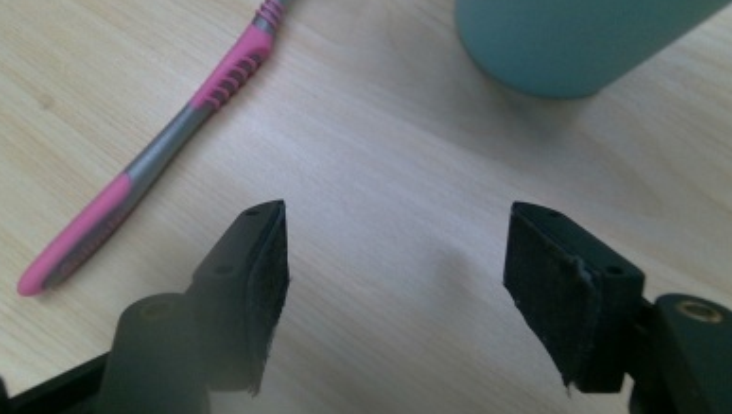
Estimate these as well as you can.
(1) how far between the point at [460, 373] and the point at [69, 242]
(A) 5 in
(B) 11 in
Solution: A
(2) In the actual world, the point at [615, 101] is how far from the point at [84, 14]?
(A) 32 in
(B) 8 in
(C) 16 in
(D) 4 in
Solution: B
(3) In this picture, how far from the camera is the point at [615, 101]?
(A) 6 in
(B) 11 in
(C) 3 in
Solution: A
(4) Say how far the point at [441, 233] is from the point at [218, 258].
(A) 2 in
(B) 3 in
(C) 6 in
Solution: B
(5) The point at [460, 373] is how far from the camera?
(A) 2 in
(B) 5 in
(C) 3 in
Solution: B
